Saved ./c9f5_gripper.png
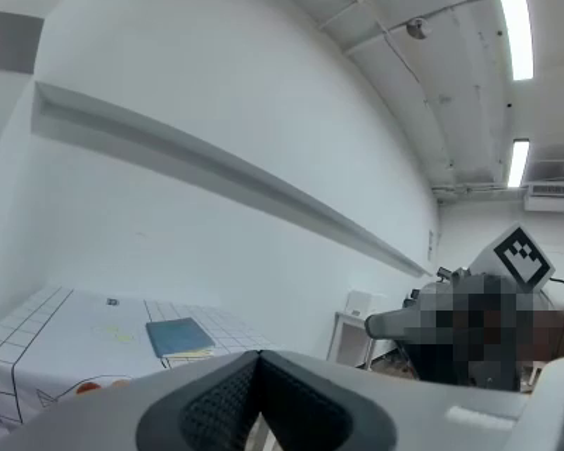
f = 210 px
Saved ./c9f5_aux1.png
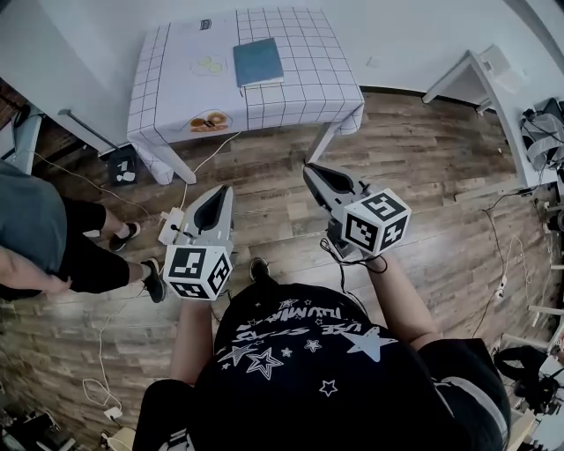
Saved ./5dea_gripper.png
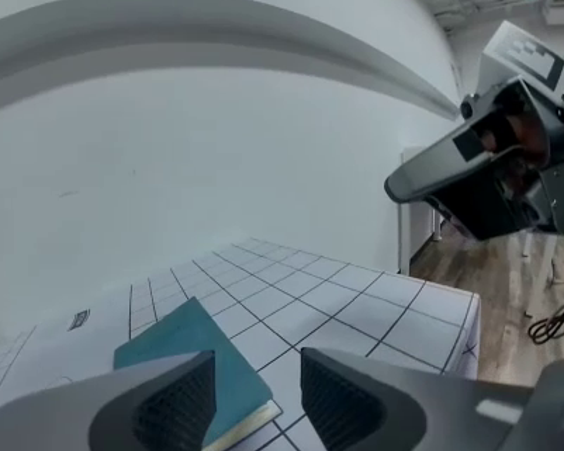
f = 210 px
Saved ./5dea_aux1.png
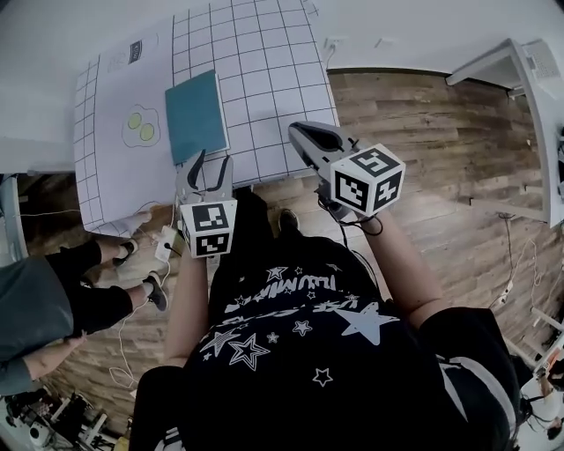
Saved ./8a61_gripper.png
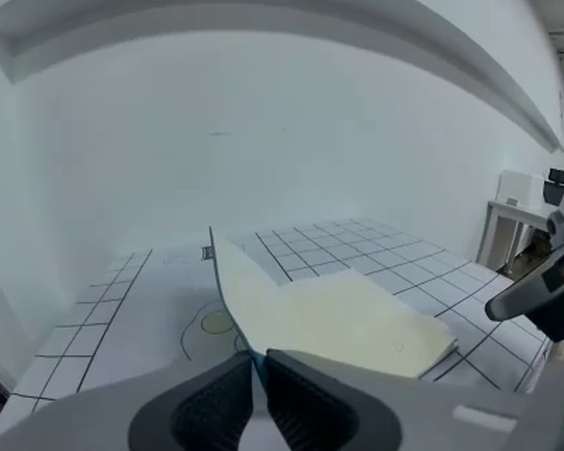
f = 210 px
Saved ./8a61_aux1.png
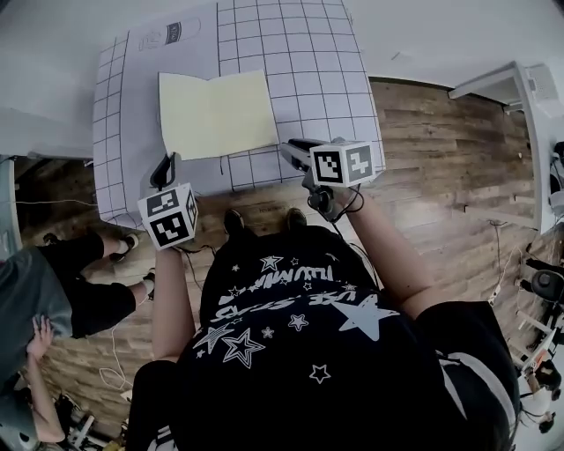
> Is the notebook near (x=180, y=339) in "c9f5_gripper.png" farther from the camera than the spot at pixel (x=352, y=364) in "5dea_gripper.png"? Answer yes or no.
yes
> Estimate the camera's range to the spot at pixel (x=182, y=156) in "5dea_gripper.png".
554mm
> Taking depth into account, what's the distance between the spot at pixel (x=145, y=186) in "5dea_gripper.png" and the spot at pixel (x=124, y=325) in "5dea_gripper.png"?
361mm
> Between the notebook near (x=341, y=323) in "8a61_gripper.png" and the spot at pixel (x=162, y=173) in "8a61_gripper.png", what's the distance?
525mm
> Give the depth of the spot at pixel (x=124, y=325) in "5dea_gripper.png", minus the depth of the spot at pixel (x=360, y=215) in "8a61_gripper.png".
-447mm
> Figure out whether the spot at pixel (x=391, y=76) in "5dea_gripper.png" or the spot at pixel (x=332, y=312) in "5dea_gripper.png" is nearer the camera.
the spot at pixel (x=332, y=312) in "5dea_gripper.png"
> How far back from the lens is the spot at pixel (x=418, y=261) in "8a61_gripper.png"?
405mm
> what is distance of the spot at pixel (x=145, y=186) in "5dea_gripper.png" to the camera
500mm
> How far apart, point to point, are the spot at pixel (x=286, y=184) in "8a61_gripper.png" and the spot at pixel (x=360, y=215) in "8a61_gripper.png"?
305mm
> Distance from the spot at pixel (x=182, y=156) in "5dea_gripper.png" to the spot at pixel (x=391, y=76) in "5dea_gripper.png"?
1502mm
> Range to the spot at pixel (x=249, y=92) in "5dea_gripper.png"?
667mm
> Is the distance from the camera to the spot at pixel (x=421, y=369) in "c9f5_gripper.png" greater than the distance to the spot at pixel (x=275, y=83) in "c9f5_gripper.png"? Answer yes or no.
no
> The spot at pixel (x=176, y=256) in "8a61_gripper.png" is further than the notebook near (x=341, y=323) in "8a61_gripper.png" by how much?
233mm
